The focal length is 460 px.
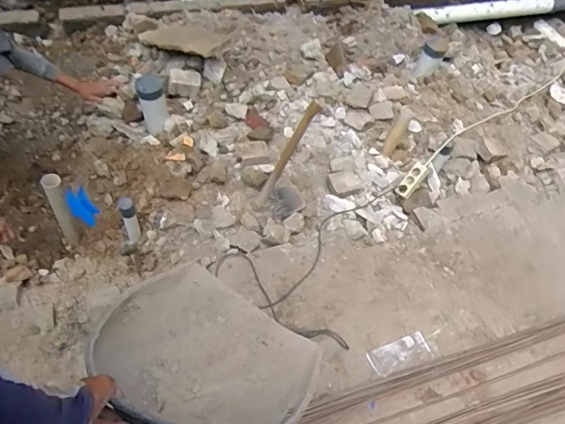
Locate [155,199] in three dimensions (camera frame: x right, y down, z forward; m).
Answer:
(-0.532, -0.051, 1.913)

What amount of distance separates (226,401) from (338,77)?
82.14 inches

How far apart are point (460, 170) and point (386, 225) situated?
0.532 meters

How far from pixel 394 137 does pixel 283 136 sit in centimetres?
52.6

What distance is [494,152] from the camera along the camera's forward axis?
221.4 cm

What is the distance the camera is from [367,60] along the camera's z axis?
270.5cm

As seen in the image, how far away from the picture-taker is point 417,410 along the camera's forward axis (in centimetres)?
143.1

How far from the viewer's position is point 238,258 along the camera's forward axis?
170.9 centimetres

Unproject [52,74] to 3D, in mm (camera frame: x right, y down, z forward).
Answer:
(-959, -575, 1901)

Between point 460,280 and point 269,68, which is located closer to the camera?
point 460,280

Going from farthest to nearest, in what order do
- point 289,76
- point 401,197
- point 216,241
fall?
point 289,76 > point 401,197 > point 216,241

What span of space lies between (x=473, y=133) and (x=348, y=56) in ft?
2.910

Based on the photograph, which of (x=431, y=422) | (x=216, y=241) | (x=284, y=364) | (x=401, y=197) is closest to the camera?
(x=284, y=364)

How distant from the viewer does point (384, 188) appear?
2.048 metres

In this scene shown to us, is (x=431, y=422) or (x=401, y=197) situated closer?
(x=431, y=422)

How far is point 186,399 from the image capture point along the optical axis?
84.9cm

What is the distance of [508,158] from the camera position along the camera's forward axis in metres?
2.186

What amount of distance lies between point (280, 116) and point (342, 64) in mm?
599

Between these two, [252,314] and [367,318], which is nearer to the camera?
[252,314]

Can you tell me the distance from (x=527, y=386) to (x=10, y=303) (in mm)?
1730

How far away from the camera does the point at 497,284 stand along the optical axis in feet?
5.706

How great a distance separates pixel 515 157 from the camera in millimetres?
2205

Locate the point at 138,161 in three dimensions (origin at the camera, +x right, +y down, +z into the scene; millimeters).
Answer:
(-651, -228, 2062)
